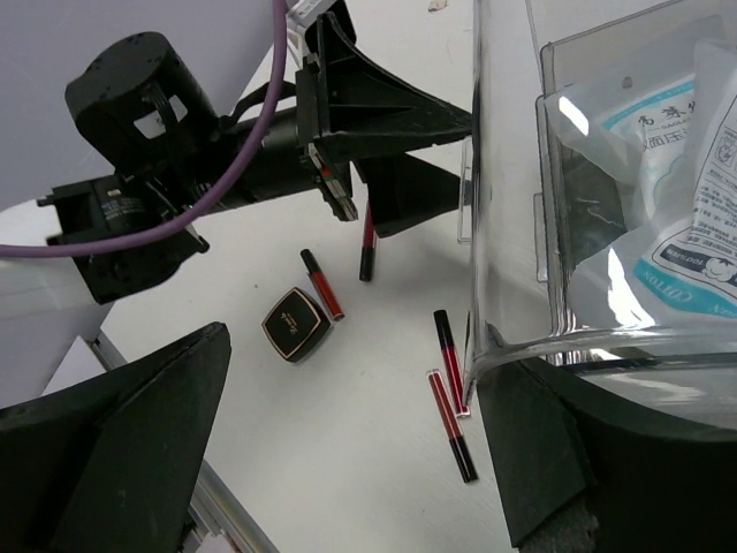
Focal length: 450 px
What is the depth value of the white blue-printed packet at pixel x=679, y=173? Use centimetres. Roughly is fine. 23 cm
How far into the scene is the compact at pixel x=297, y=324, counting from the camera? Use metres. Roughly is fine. 0.50 m
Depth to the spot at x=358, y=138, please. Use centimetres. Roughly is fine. 24 cm
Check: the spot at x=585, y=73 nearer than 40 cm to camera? yes
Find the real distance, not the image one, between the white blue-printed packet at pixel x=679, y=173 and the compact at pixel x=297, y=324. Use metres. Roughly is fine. 0.37 m
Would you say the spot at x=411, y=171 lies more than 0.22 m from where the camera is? yes
